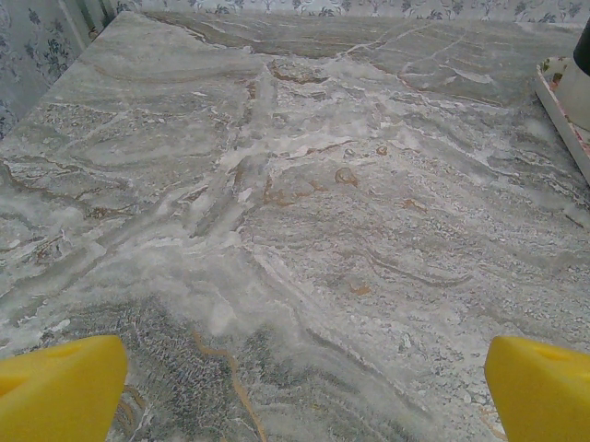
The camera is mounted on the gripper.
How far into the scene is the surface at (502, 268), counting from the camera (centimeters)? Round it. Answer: 18
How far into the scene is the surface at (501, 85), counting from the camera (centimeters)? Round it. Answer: 28
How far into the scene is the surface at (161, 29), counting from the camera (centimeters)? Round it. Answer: 34
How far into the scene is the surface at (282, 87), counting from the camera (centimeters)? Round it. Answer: 28
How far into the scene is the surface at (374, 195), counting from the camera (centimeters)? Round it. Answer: 21
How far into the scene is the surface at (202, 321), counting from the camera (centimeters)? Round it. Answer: 16
